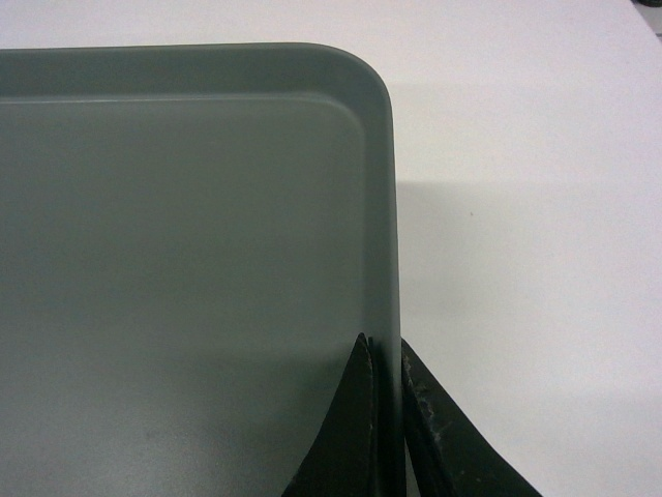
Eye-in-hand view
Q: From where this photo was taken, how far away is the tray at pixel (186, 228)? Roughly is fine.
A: Close to 0.13 metres.
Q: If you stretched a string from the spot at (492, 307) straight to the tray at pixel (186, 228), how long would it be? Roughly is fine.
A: Approximately 0.14 metres.
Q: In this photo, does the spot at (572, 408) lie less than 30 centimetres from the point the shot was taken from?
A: yes
